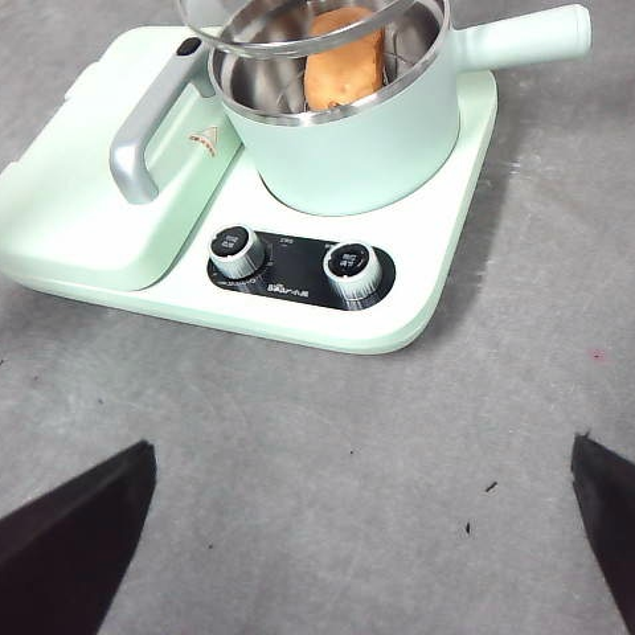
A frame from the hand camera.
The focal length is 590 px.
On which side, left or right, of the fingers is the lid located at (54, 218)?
left

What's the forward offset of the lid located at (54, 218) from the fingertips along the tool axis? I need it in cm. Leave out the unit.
31.8

